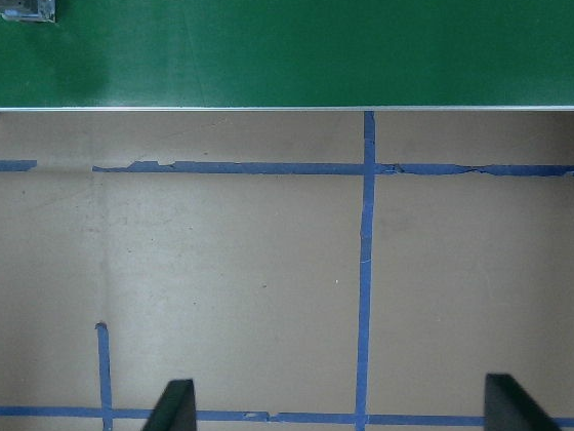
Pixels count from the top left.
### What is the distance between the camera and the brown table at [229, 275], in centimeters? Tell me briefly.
The depth is 44.5 centimetres.

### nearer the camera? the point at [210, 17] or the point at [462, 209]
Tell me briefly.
Pretty sure it's the point at [210, 17].

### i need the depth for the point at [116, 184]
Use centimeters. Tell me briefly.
43.8 centimetres or so.

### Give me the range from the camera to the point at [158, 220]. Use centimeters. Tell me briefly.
Estimated at 44.1 centimetres.

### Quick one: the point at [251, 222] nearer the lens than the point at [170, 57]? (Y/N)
N.

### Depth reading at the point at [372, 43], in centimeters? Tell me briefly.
About 34.0 centimetres from the camera.

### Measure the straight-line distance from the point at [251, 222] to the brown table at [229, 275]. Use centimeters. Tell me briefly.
About 5.5 centimetres.

